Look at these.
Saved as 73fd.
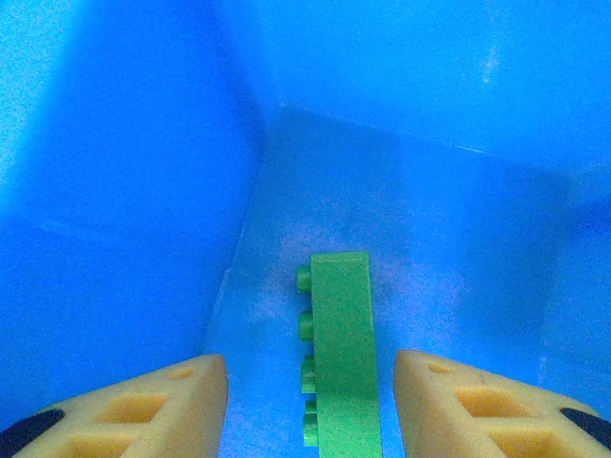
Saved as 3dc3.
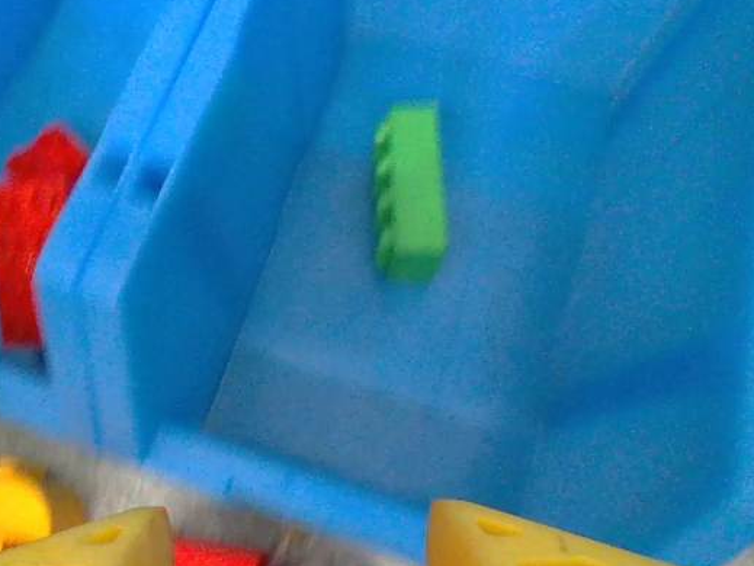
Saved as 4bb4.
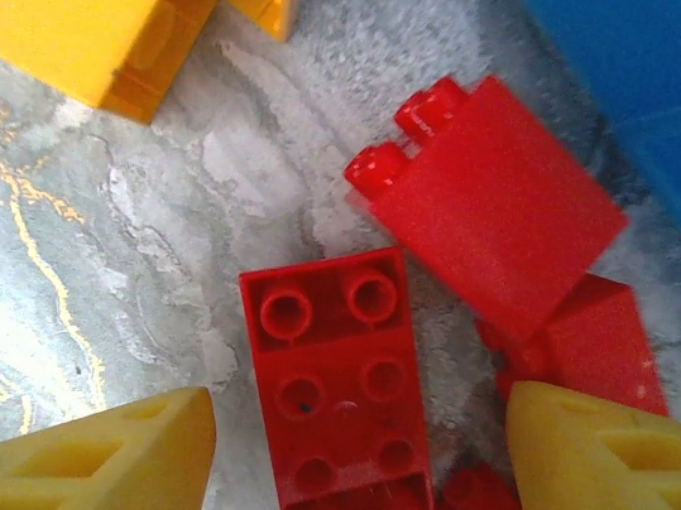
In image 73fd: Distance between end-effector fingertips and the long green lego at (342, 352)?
24mm
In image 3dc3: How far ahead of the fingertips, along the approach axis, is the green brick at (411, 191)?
147mm
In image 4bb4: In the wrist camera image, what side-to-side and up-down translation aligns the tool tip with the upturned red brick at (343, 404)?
left 4mm / up 0mm
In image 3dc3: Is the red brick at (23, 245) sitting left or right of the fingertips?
left
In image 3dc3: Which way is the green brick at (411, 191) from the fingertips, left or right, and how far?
right 45mm
